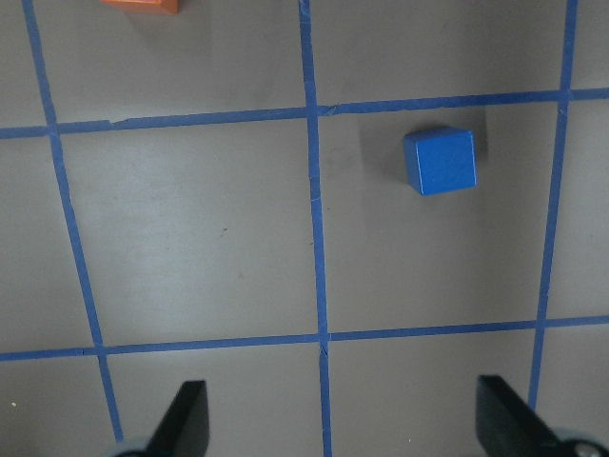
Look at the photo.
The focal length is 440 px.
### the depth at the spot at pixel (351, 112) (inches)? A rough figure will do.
Around 16 inches

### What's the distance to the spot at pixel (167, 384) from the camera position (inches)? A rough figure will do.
Around 20 inches

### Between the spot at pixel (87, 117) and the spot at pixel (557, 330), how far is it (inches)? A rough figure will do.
Around 21 inches

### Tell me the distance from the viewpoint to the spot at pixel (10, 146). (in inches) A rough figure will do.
Around 17 inches

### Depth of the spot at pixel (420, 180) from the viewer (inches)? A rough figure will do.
Around 15 inches

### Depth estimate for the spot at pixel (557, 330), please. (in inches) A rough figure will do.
Around 19 inches

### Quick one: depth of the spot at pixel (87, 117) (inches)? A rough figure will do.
Around 16 inches

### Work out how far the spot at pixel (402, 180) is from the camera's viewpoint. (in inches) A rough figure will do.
Around 17 inches

